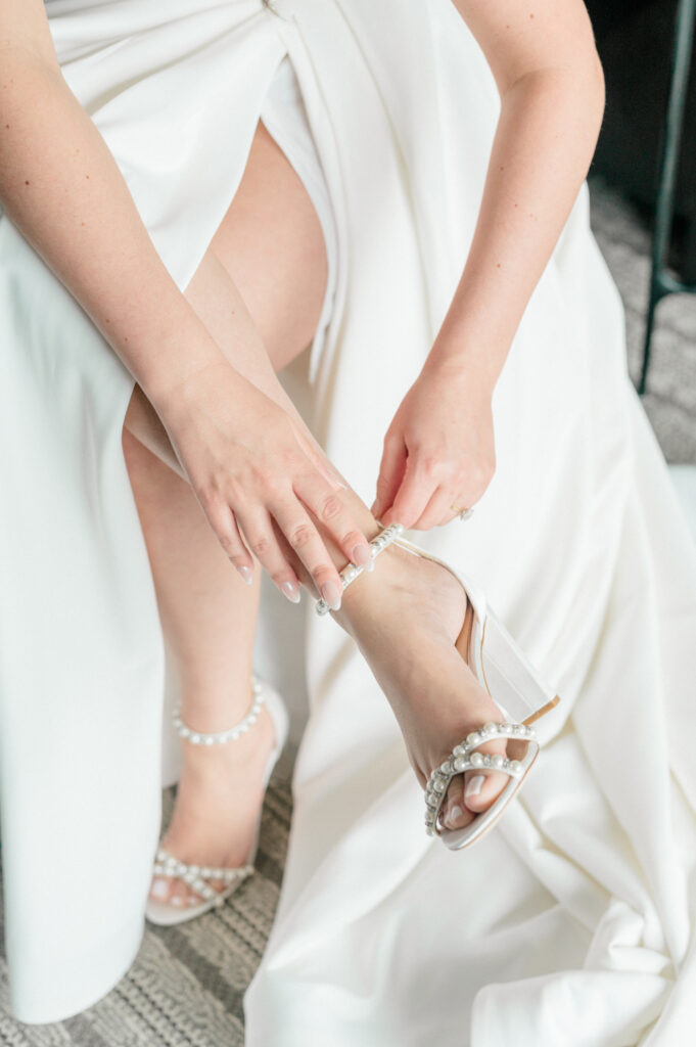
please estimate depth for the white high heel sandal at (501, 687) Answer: 46.3 inches
